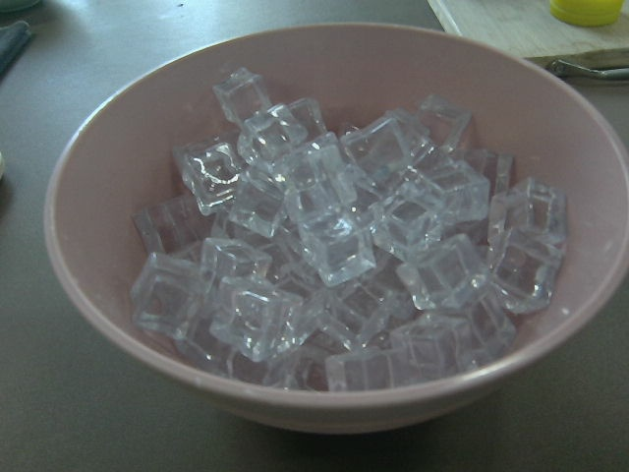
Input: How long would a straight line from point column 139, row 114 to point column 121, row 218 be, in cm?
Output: 4.7
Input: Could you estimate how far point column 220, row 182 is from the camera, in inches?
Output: 8.2
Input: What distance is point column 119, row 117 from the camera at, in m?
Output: 0.192
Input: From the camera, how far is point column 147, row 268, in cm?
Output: 17.2
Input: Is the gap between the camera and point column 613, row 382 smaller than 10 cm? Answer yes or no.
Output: no
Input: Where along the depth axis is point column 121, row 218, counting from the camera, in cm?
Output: 19.2
